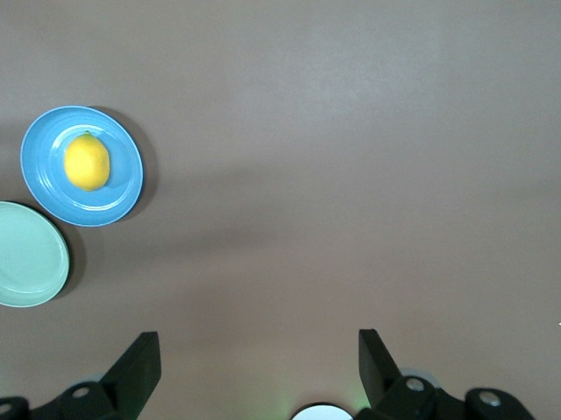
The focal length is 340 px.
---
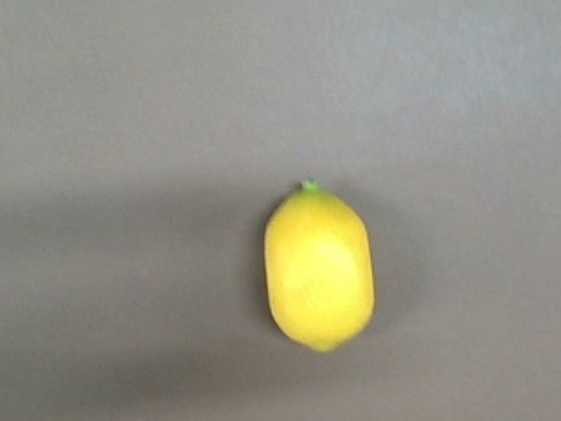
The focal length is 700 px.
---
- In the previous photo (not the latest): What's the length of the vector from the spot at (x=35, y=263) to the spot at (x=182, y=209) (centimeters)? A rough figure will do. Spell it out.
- Twenty-nine centimetres
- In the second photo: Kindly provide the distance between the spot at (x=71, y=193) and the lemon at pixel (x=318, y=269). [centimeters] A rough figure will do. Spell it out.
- Fifteen centimetres
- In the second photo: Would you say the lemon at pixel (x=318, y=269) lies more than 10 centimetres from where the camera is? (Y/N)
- Y
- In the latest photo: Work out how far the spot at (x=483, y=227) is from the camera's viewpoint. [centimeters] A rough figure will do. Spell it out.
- Forty-one centimetres
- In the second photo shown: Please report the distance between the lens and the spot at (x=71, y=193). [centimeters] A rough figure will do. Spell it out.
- Forty-two centimetres
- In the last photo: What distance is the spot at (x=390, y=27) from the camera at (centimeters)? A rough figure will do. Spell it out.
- Forty centimetres
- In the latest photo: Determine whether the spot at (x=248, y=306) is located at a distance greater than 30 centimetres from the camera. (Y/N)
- Y
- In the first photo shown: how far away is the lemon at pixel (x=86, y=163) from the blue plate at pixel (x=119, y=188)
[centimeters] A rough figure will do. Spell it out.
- Seven centimetres
